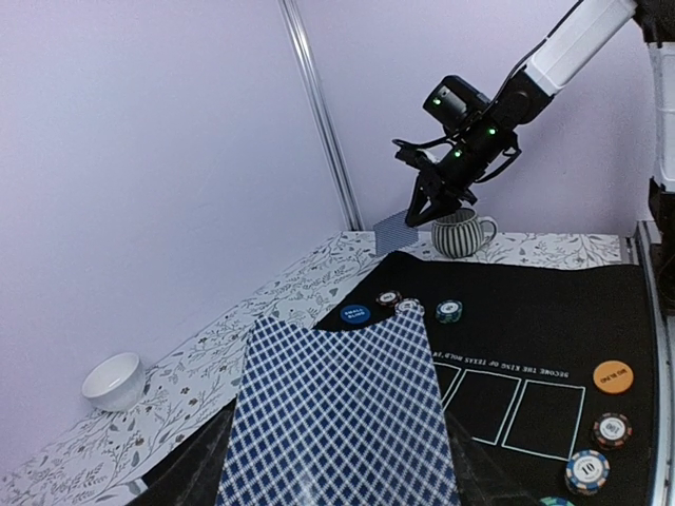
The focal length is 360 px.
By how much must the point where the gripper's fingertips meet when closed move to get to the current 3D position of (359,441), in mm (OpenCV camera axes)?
(6, -3, -11)

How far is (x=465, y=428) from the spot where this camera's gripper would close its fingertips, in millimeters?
297

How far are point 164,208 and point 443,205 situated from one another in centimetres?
49.1

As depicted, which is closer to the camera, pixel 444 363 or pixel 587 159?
pixel 444 363

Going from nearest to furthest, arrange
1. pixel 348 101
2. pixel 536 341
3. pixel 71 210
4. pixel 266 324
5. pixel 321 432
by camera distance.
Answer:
pixel 321 432
pixel 266 324
pixel 536 341
pixel 71 210
pixel 348 101

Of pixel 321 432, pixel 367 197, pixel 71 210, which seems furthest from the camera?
pixel 367 197

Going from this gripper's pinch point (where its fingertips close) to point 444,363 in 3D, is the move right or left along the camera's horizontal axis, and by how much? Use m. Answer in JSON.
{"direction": "right", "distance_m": 0.137}

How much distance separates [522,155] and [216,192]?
640 mm

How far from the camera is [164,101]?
1.974 ft

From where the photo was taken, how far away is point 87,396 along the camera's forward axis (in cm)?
44.1

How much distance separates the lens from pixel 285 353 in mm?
111

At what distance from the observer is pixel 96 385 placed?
49.0cm

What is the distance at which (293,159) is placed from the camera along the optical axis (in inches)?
34.01

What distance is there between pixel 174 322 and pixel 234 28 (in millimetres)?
657

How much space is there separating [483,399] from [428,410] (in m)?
0.323

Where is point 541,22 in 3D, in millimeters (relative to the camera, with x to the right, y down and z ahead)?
(389, -425, 506)

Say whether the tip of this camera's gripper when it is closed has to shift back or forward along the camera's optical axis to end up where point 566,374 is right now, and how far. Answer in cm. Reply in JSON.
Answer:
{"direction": "forward", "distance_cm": 23.6}

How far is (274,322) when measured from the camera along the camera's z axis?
4.87 inches

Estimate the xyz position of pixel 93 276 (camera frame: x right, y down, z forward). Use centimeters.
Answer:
(-41.5, 4.8, 52.1)

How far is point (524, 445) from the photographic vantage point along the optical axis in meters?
0.277

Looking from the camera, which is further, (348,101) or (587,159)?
(348,101)

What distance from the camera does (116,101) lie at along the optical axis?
0.530 m

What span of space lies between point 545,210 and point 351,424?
2.471 feet

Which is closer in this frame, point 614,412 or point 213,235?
point 614,412

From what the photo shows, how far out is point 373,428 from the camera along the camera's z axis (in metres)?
0.085

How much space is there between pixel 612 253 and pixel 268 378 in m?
0.643

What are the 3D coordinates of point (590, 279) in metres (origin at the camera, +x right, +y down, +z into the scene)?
(0.393, 0.048, 0.457)
